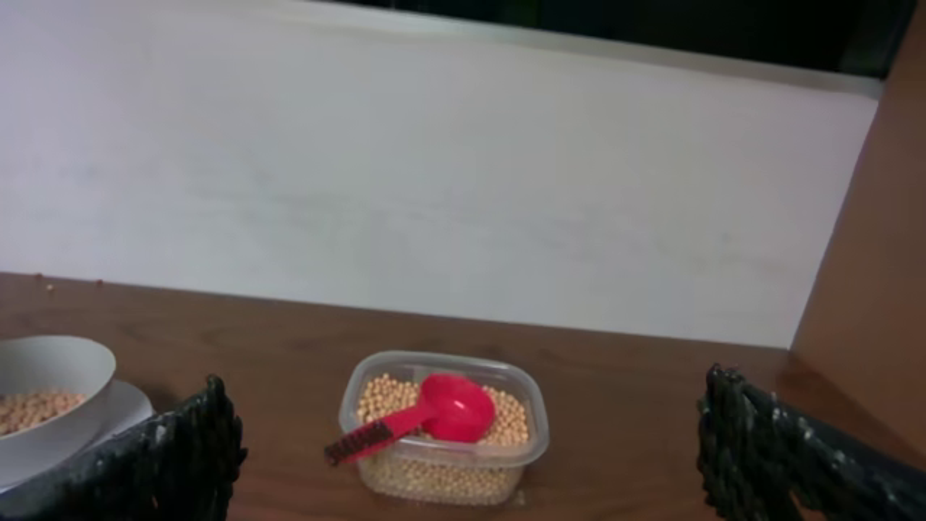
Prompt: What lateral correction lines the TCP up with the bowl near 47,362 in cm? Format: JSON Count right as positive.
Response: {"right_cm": -31.2}

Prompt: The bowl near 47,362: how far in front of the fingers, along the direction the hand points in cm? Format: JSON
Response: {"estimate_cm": 21.2}

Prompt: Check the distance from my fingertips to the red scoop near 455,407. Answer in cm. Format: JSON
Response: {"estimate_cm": 29.9}

